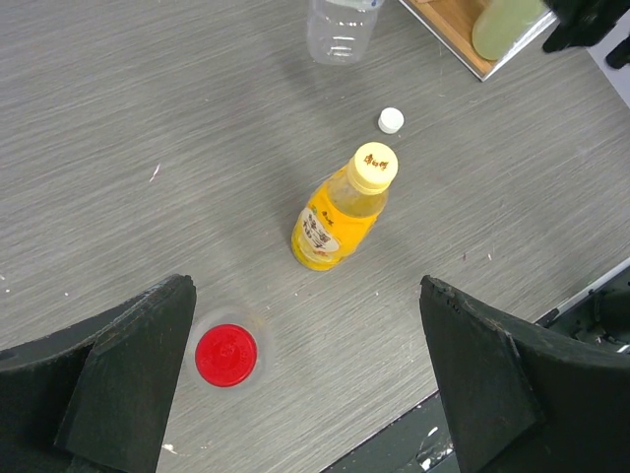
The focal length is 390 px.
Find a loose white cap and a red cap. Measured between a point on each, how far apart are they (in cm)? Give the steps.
Loose white cap: at (391, 121), depth ≈ 50.0 cm
Red cap: at (225, 355), depth ≈ 35.0 cm
Offset across the image ≈ 31.3 cm
Depth offset = 50.0 − 35.0 = 15.0 cm
Total distance = √(offset across the image² + depth offset²) = √(31.3² + 15.0²) = 34.7 cm
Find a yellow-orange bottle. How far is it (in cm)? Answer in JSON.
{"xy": [335, 222], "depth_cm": 30.1}
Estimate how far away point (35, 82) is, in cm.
44.7
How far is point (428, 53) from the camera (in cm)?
55.3
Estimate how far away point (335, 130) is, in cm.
49.6
